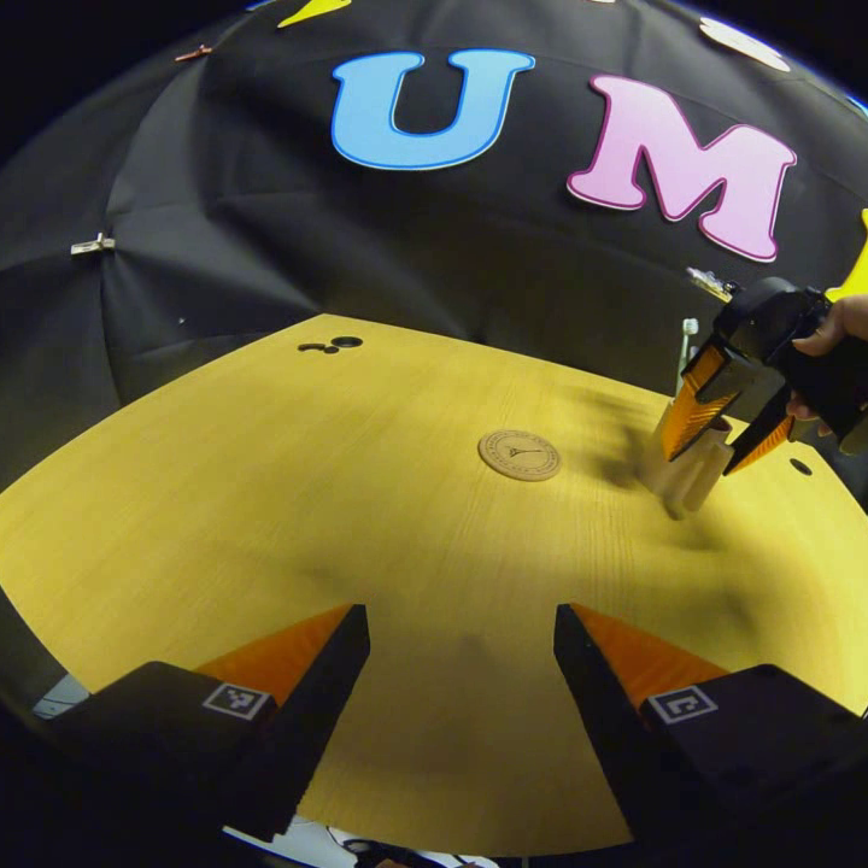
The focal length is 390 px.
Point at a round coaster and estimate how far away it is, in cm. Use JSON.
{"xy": [520, 456], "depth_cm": 39.9}
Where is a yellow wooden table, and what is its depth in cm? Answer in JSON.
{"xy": [299, 505], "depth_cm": 28.2}
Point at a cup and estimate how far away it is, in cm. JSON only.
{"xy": [702, 470], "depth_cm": 30.9}
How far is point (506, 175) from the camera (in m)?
0.441
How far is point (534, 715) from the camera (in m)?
0.164
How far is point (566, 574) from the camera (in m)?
0.269
